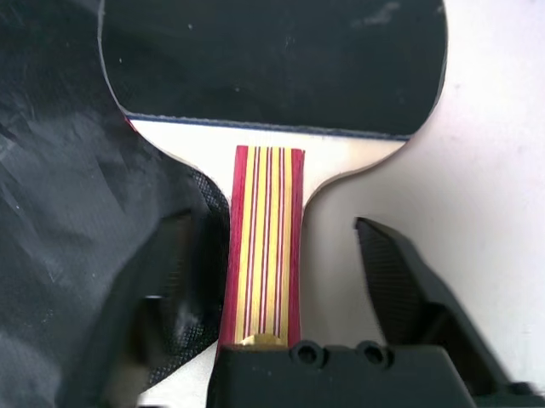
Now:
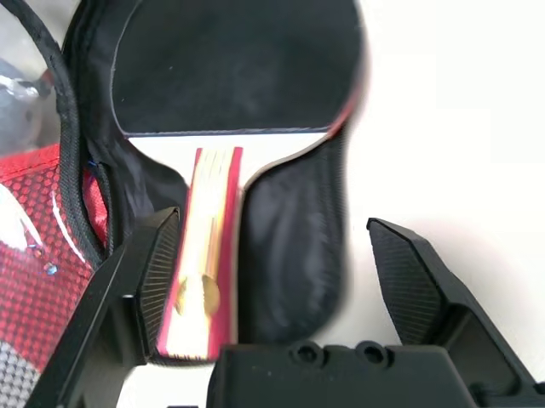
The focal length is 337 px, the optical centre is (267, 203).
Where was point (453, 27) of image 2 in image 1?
out of view
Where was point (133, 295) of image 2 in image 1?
on the gripper
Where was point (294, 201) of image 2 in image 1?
[156, 200]
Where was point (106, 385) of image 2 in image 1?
on the gripper
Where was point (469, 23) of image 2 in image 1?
out of view
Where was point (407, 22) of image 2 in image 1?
out of view
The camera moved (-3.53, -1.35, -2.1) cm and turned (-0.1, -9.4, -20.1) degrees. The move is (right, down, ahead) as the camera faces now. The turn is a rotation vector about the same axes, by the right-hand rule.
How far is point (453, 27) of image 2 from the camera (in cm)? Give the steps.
In image 1: out of view, so can't triangulate
Depth by eye ≈ 17.5 cm
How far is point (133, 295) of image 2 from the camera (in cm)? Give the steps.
In image 1: it moves with the camera, so can't triangulate
Depth by eye ≈ 7.9 cm
